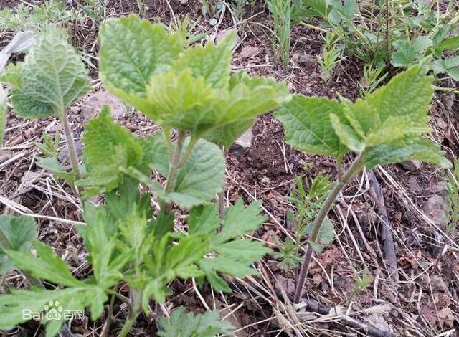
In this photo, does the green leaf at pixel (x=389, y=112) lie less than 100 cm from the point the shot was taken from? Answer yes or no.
yes
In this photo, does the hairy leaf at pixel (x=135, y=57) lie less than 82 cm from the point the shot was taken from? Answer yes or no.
yes
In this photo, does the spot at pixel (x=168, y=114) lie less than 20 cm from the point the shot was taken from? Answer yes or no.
no
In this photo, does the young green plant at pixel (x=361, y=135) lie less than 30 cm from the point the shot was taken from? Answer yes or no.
no
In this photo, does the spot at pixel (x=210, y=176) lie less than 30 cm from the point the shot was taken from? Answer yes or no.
no
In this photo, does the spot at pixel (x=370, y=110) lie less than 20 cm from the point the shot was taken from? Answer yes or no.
no
